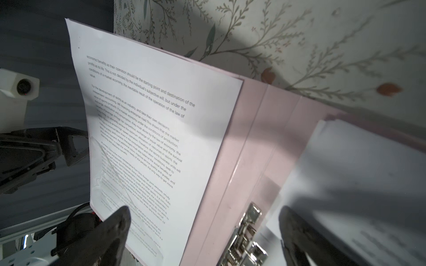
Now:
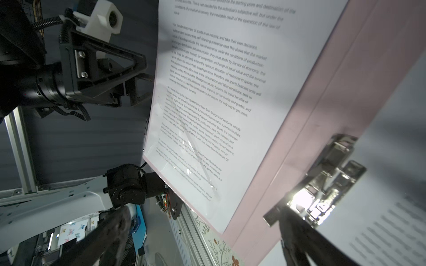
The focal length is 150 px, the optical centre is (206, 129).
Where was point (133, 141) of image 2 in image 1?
hidden
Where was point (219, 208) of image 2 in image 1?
[165, 261]
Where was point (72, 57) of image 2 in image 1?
out of view
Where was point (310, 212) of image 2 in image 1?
out of view
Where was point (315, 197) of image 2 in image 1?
out of view
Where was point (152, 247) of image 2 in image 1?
out of view
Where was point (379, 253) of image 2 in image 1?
out of view
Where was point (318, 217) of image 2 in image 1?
out of view
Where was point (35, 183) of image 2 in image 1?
out of view
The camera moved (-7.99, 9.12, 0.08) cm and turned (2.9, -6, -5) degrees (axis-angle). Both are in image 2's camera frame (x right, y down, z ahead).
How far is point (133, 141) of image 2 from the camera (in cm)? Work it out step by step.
In image 1: hidden, so can't triangulate
Depth ~ 67.7 cm
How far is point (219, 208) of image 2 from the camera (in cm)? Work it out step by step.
In image 1: (165, 261)
Lens distortion: small, but non-square pixels can throw off triangulation
Depth ~ 24.0 cm
